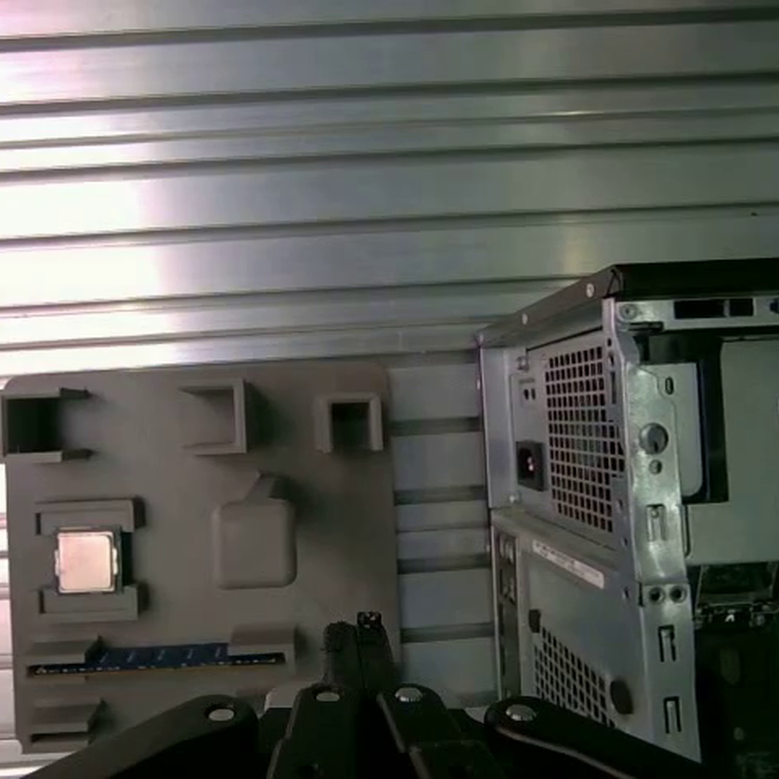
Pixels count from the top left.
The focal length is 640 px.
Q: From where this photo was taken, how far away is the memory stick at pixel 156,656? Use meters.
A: The memory stick at pixel 156,656 is at a depth of 0.348 m.
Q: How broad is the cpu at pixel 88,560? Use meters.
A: The real-world width of the cpu at pixel 88,560 is close to 0.033 m.
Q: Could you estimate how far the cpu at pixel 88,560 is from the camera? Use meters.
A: The z-distance from the camera to the cpu at pixel 88,560 is 0.348 m.
